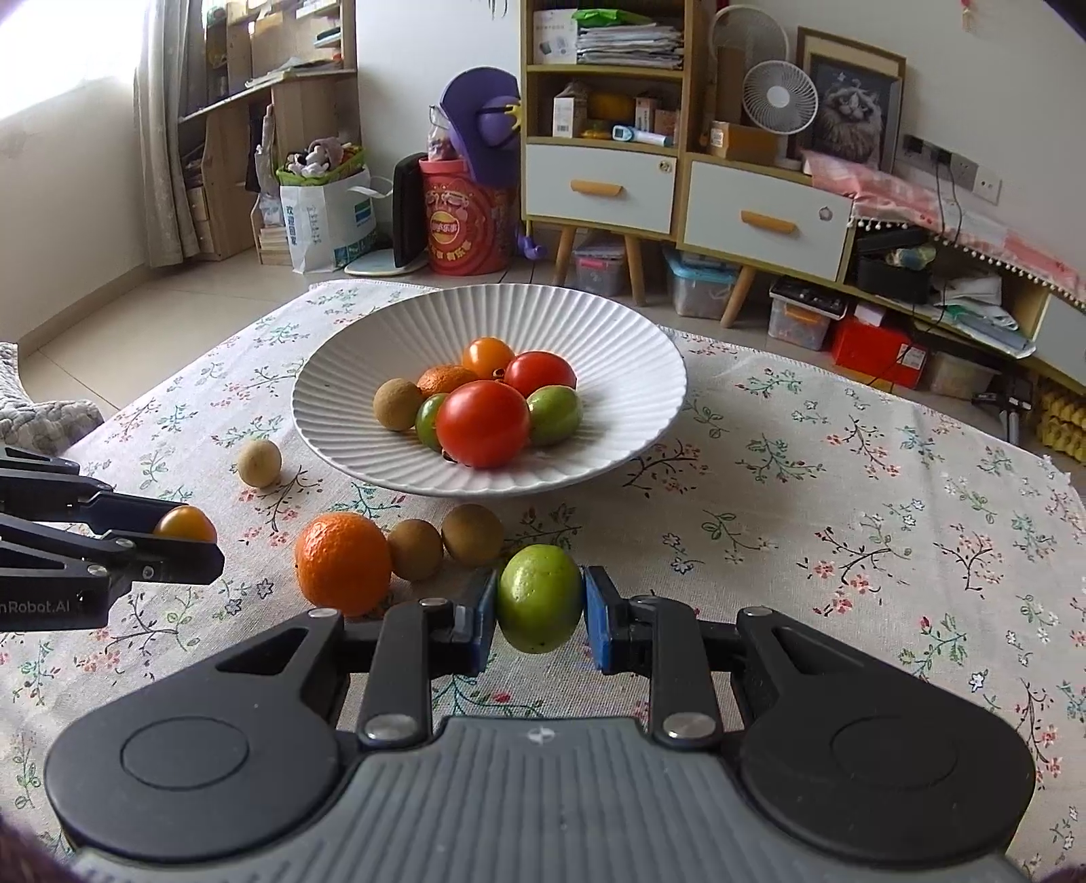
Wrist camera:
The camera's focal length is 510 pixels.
Prompt: If the robot picked up the green fruit at column 541, row 589 and carried it over to the white ribbed plate at column 631, row 372, would it move up or down in the image?
[A] up [B] down
Response: [A]

Prompt: To get to the big red tomato at column 484, row 421, which way along the depth axis does the green fruit at column 541, row 589 move, closer to the camera or farther from it?
[A] closer [B] farther
Response: [B]

Prompt: Tell me whether the green fruit at column 541, row 589 needs to go down or up in the image to reach the big red tomato at column 484, row 421.
[A] up [B] down
Response: [A]

Prompt: i need to know: does the white ribbed plate at column 631, row 372 go farther from the camera or closer to the camera when it's moved to the green fruit at column 541, row 589?
[A] closer [B] farther
Response: [A]

Prompt: For grasp planning: is the width of the big red tomato at column 484, row 421 more than 9 cm?
[A] No [B] Yes
Response: [A]

